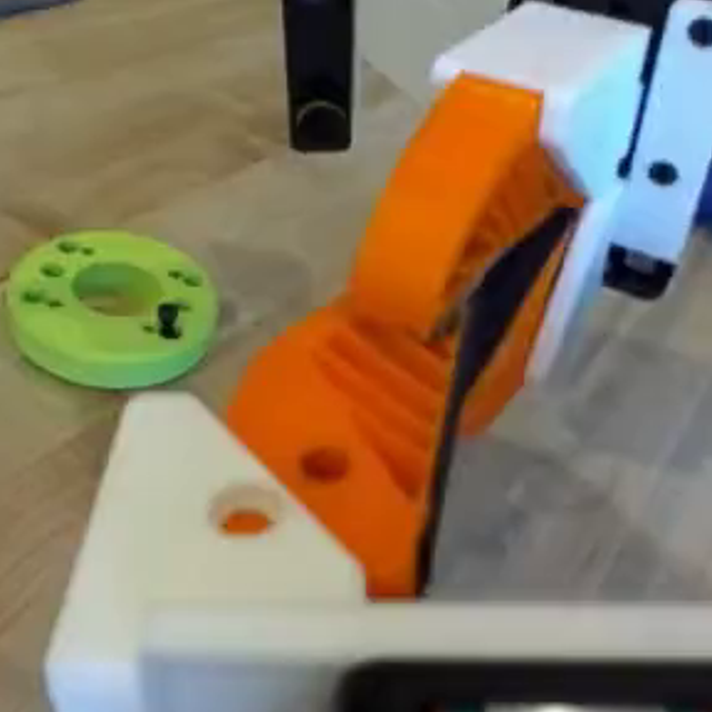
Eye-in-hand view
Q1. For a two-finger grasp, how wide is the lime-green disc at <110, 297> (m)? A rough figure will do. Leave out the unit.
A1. 0.09

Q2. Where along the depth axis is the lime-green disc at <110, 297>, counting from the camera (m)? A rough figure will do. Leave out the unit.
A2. 0.41

